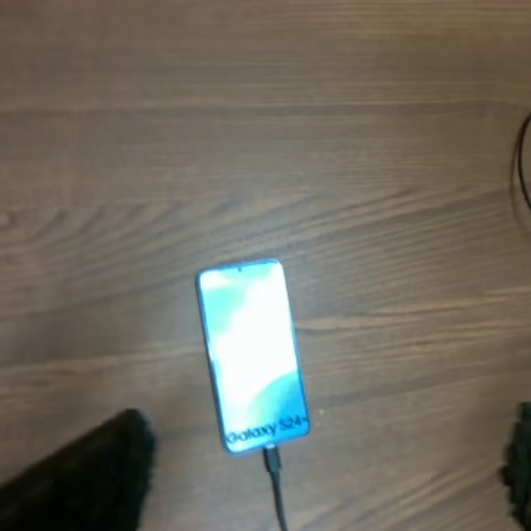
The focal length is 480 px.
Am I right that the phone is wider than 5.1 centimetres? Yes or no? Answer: Yes.
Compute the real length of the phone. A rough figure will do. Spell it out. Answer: Sixteen centimetres.
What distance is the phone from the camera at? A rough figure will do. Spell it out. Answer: Forty-three centimetres.
